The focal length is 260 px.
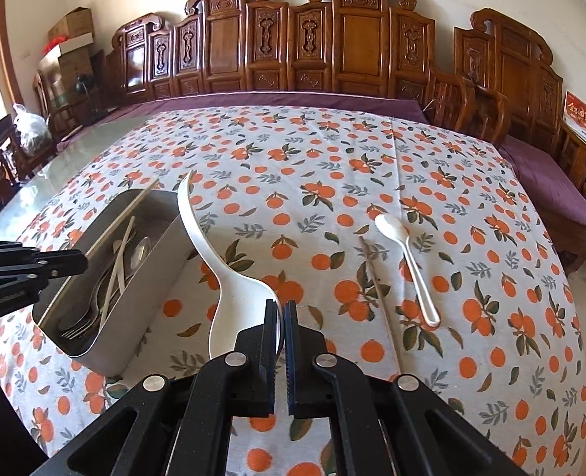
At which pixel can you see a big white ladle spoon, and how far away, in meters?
(235, 297), 0.146 meters

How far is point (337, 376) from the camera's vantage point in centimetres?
7.1

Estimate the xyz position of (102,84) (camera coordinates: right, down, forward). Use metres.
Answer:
(-1.424, -1.189, 1.327)

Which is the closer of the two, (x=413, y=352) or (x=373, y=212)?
(x=413, y=352)

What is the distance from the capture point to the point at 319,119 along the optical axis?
0.55m

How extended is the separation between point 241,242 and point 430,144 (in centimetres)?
44.0

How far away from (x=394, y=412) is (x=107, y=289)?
304mm

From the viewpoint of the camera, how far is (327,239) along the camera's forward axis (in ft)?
0.95

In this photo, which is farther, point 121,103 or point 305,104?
point 121,103

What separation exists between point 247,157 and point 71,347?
1.263 ft

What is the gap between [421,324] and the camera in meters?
0.21

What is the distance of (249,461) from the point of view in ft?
0.45

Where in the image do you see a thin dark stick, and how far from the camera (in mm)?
(372, 272), 256 mm

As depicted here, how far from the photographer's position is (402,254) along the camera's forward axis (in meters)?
0.27

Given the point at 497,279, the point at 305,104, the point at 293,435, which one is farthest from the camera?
the point at 305,104

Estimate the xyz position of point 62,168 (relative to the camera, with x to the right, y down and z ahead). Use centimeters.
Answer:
(-67.1, -21.1, 52.2)

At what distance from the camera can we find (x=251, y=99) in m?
1.06

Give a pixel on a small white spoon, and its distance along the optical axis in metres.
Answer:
(407, 255), 0.263 metres

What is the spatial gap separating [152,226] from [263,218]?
15.2 centimetres

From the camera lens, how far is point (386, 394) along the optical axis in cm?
6.7
